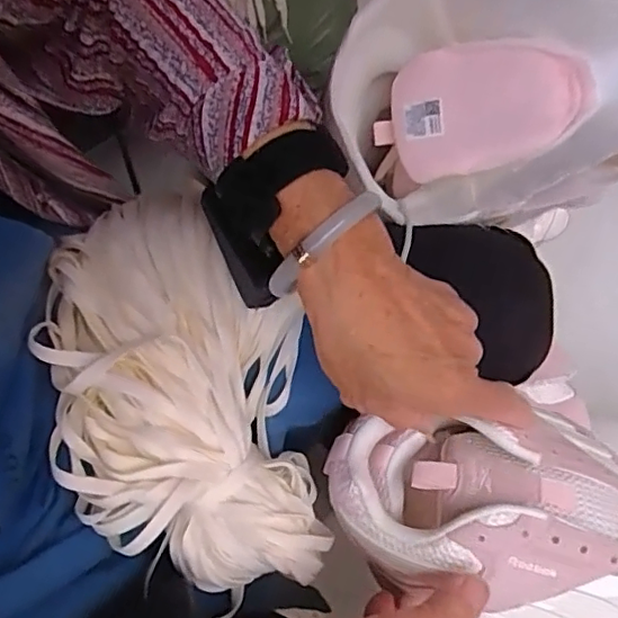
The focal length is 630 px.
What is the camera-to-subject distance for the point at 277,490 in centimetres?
34.3

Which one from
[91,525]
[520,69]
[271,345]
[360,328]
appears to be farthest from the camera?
[520,69]

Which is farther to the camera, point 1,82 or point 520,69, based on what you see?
point 520,69

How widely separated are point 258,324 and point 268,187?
0.10 m

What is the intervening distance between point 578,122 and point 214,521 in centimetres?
32.2

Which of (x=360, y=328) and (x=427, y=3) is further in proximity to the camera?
(x=427, y=3)

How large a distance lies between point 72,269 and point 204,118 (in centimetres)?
12.5

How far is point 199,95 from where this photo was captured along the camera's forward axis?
29.1 cm

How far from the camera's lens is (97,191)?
41.0 cm

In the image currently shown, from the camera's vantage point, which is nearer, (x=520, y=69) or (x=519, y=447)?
(x=519, y=447)

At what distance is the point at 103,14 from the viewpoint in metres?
0.30

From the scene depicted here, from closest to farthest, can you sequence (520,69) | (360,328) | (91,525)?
(360,328)
(91,525)
(520,69)

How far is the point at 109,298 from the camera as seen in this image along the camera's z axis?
35.3 cm

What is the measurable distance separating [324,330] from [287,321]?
76 mm

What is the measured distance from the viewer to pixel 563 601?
0.32m

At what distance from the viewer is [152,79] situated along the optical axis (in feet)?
0.99

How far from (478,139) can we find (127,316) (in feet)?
0.85

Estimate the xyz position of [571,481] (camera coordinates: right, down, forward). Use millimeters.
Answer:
(140, 93, 348)

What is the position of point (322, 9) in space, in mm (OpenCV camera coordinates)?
(15, -382, 847)

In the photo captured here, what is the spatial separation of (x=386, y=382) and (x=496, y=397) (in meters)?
0.06

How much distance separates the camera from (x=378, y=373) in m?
0.30

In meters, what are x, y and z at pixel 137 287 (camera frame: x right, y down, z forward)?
(-0.100, -0.012, 0.364)

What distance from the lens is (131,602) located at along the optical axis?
343 mm
